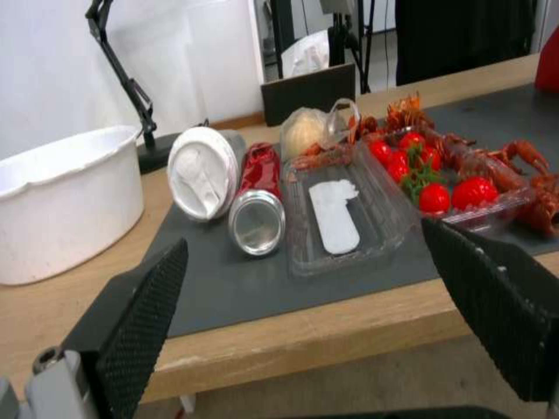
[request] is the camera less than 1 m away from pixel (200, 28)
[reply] yes
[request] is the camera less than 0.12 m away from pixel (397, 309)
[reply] no
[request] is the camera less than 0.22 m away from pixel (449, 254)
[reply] yes
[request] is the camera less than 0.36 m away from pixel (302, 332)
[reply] yes
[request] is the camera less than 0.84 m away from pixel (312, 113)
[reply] yes
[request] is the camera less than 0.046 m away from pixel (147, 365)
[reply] no
